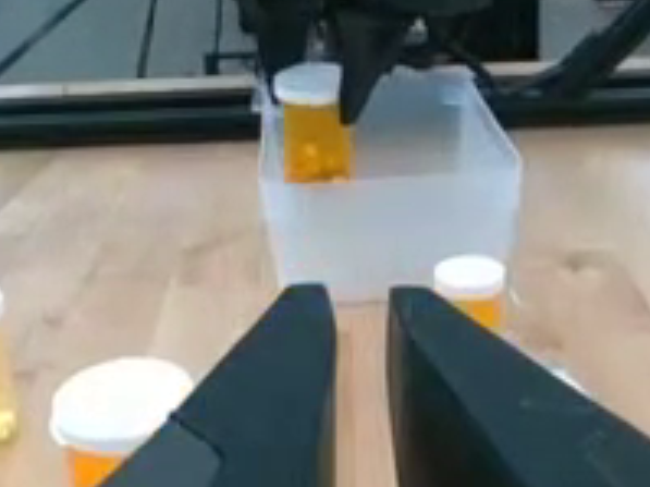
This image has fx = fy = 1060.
[INFO] distance from camera to point x=648, y=449 (inches): 3
[INFO] point x=478, y=439 z distance from camera (inches): 3
[INFO] camera range to point x=452, y=295 (inches): 16
[INFO] distance camera to point x=485, y=370 (inches): 3
[INFO] range point x=478, y=439 to point x=132, y=138 (inches): 28
